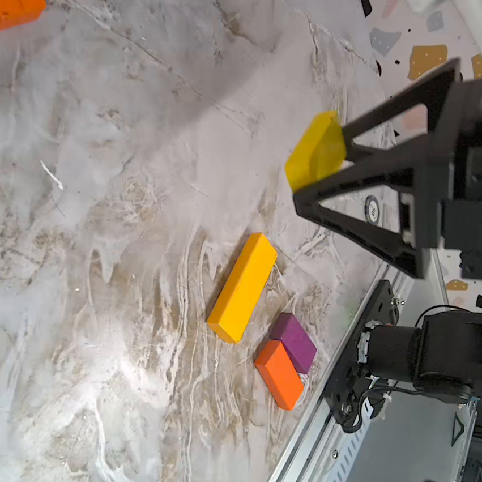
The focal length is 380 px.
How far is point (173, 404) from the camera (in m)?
0.29
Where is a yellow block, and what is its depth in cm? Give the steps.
Position in the image: (246, 282)
Edges: (220, 337), (266, 238)
Size in pixels = √((266 − 220)² + (337 − 238)²) = 109 px
True size ≈ 9.2 cm
Distance from the camera = focal length × true size ÷ size in pixels = 380 × 9.2 ÷ 109 = 32.1 cm
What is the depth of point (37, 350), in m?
0.22
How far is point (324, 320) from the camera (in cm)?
43.3
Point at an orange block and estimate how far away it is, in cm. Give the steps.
Position in the image: (272, 362)
Edges: (265, 346), (295, 405)
Size in pixels = √((295 − 265)² + (405 − 346)²) = 66 px
True size ≈ 6.6 cm
Distance from the camera = focal length × true size ÷ size in pixels = 380 × 6.6 ÷ 66 = 38.0 cm
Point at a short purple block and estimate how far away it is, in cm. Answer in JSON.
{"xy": [288, 332], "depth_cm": 36.3}
